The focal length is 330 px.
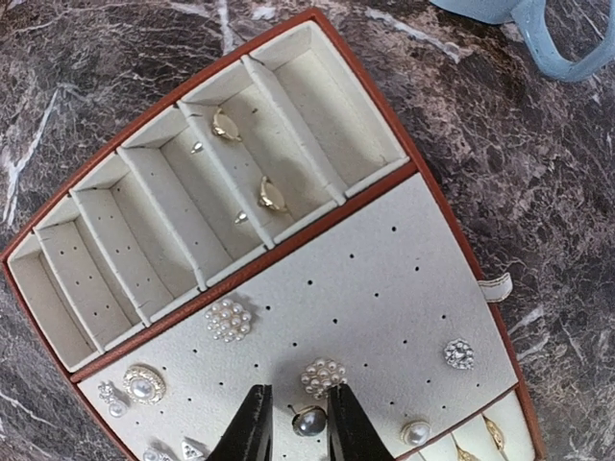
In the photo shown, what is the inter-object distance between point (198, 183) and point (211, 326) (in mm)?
50

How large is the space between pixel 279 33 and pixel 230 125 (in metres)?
0.034

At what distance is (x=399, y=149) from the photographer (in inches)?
3.63

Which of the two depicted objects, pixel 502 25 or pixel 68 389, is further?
pixel 68 389

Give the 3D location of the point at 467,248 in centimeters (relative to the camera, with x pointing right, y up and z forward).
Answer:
(5.2, -0.5, 9.3)

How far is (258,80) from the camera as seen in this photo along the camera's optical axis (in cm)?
9.1

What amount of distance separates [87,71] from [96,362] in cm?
12.1

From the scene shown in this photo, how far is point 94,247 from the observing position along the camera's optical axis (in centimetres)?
11.5

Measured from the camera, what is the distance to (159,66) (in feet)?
0.368

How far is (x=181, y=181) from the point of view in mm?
112

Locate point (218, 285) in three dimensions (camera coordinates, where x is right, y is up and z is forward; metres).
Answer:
(-0.024, -0.016, 0.095)

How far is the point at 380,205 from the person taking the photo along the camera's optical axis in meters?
0.092

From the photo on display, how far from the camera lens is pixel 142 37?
111 mm

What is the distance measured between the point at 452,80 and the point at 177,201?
112mm

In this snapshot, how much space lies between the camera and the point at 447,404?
97 mm
